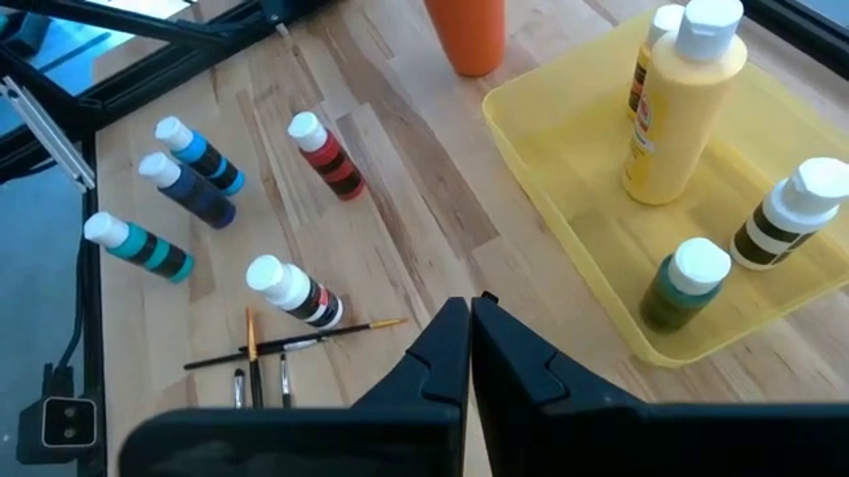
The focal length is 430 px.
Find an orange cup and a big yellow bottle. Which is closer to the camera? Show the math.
Orange cup: pixel (467, 20), depth: about 39.4 cm
Big yellow bottle: pixel (699, 53), depth: about 23.4 cm
Comparison: 23.4 < 39.4
Closer: big yellow bottle
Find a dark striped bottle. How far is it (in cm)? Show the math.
Location: (128, 240)
Edge pixels: (130, 262), (146, 231)
Apparent size = sqrt((146 - 130)^2 + (262 - 231)^2) = 35 px
Physical size: about 3.2 cm
Depth = focal length * physical size / apparent size = 430 * 3.2 / 35 = 39.3 cm
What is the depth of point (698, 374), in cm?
29.6
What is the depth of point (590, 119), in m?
0.410
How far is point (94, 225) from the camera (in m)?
0.372
